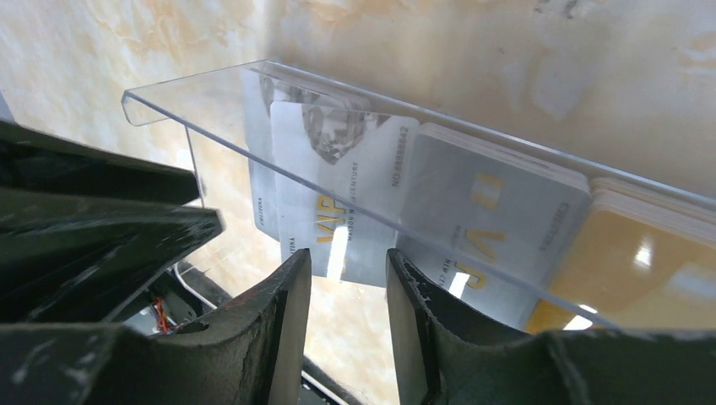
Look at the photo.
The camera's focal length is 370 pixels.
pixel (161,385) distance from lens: 3.9 centimetres.
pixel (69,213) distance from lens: 10.8 centimetres.
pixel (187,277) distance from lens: 34.4 centimetres.
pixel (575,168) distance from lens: 10.8 centimetres.
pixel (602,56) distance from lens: 9.3 centimetres.
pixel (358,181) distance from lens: 13.7 centimetres.
